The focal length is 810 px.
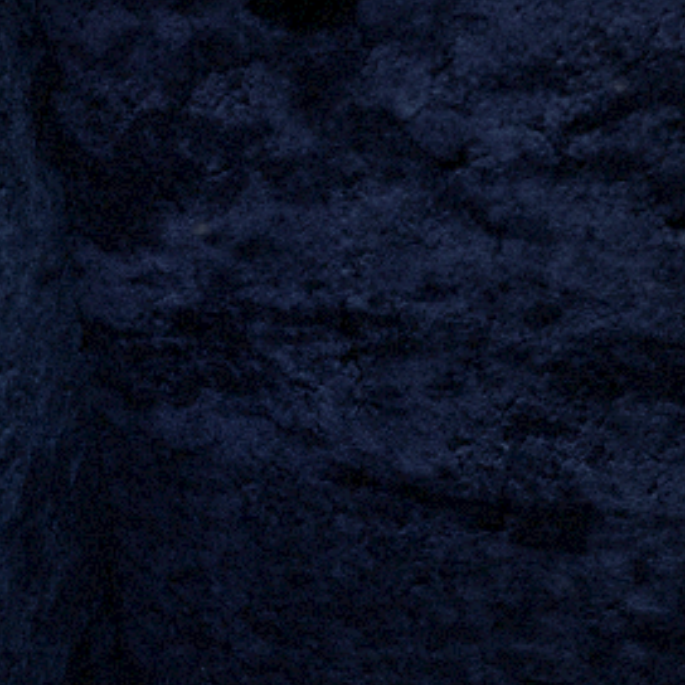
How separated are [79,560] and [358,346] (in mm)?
1152

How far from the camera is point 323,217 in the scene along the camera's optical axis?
232 cm

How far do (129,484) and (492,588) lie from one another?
1217 mm

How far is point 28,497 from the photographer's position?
2218 millimetres

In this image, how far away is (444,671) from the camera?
2.74 metres

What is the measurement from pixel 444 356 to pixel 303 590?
3.16 ft

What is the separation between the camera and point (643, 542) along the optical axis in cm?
248

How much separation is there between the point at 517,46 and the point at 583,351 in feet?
2.67

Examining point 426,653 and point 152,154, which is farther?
point 426,653

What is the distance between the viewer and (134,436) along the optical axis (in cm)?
266

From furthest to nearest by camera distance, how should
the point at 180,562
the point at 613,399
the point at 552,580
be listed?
the point at 180,562
the point at 552,580
the point at 613,399

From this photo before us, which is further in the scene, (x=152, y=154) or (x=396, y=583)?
(x=396, y=583)

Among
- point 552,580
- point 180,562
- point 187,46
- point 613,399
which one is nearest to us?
point 187,46

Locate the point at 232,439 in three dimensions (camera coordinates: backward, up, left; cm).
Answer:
(-260, -32, 37)

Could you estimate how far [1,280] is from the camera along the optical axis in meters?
2.06

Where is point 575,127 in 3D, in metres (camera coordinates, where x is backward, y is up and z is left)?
(-2.15, 0.54, -0.55)

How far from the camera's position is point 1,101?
2.04 m

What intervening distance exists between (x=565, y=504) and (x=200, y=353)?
3.80ft

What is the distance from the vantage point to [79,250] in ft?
8.10

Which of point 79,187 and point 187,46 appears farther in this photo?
point 79,187

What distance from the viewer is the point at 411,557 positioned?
2625 millimetres

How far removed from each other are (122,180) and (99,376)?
67cm

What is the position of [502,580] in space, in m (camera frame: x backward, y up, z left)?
(-2.60, -0.73, -0.46)
